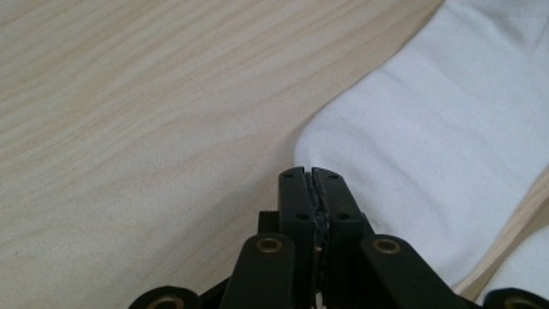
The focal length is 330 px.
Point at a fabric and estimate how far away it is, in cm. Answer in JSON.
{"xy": [442, 136], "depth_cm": 12.4}
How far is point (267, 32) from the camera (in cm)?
14.6
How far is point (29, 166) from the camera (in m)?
0.118
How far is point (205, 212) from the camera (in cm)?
12.0
